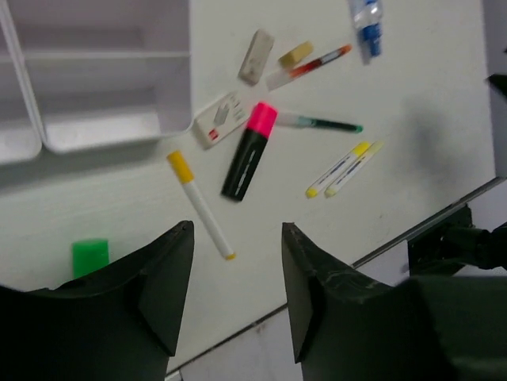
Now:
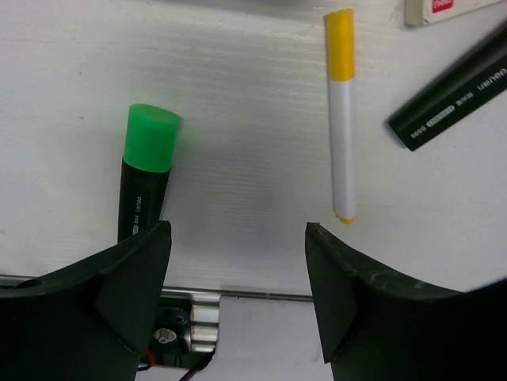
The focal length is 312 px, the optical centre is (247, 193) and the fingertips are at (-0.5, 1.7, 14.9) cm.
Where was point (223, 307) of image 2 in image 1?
[185, 373]
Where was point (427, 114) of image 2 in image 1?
[236, 181]
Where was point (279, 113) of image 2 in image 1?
[164, 212]
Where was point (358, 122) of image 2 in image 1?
[207, 198]
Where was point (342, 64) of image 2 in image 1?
[185, 174]
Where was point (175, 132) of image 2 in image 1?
[107, 246]
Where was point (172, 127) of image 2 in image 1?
[104, 244]
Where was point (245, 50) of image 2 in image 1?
[132, 187]
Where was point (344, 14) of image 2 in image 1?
[175, 153]
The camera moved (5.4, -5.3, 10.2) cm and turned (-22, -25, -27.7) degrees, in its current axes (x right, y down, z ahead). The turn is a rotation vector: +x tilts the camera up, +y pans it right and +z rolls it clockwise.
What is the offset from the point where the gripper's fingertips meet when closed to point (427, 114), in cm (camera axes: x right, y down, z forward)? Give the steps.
Match in image 1: (236, 181)
Lens distortion: small
Corrected for the turn = (236, 181) rotated by (22, 25, 27.7) degrees = (423, 81)
Disparity in y = 81 - 114 = -33 px
Pixels from centre = 81 - 193 = -112 px
Depth = (focal length × move down - pixels from centre × move ahead) / disparity = (312 × (-5.3) - (-112) × 10.2) / (-33) = (-1653.6 - (-1142.4)) / (-33) = -511.2 / (-33) = 15.5 cm
Right of the camera ≈ 9.1 cm
Down from the camera ≈ -4.0 cm
Offset = (right, down, depth) - fingertips = (9.1, -4.0, 15.5) - (-0.5, 1.7, 14.9) = (9.6, -5.7, 0.6) cm
Is that point where the fingertips would close? no
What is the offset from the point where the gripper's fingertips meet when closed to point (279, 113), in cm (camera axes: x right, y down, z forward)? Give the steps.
Match in image 1: (164, 212)
Lens distortion: small
Corrected for the turn = (164, 212) rotated by (22, 25, 27.7) degrees = (329, 82)
Disparity in x = 329 - 279 = 50 px
Pixels from centre = 329 - 247 = 82 px
Depth = (focal length × move right - pixels from centre × move ahead) / disparity = (312 × 5.4 - 82 × 10.2) / 50 = (1684.8 - 836.4) / 50 = 848.4 / 50 = 17.0 cm
Right of the camera = (x - centre x) × depth / focal length = (279 - 247) × 17.0 / 312 = 1.7 cm
Down from the camera = (y - centre y) × depth / focal length = (113 - 193) × 17.0 / 312 = -4.4 cm
Offset = (right, down, depth) - fingertips = (1.7, -4.4, 17.0) - (-0.5, 1.7, 14.9) = (2.2, -6.1, 2.1) cm
Is that point where the fingertips would close? no
